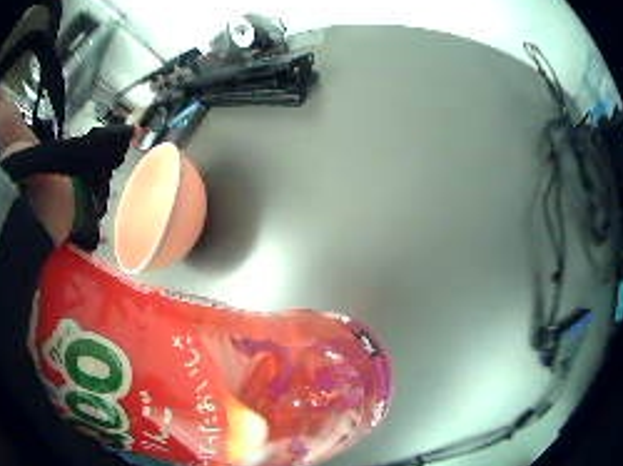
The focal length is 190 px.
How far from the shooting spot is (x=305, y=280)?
177mm

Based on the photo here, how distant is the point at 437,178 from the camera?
0.155 metres

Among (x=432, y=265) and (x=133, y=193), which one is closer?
(x=432, y=265)

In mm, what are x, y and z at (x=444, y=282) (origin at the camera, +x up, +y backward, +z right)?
(-43, -137, 111)

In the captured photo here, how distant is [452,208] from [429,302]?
85 mm

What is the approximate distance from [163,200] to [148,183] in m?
0.043

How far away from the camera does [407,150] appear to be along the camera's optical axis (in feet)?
0.551

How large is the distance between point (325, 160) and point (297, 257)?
0.350ft

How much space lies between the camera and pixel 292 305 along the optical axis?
17.5cm

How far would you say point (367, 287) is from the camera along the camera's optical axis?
155 millimetres

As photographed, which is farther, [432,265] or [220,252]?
[220,252]

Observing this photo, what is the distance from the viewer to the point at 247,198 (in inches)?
8.57

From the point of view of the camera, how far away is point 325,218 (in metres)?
0.182

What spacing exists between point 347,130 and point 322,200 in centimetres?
8.8

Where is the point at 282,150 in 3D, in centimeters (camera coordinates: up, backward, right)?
(10.2, -21.8, -3.5)

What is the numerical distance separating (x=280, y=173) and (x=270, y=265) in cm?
10.6

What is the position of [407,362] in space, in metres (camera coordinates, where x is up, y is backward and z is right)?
(-0.110, -0.130, 0.081)

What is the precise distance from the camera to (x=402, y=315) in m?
0.141

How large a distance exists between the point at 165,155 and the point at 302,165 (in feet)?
0.659

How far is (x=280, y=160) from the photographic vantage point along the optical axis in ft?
0.706
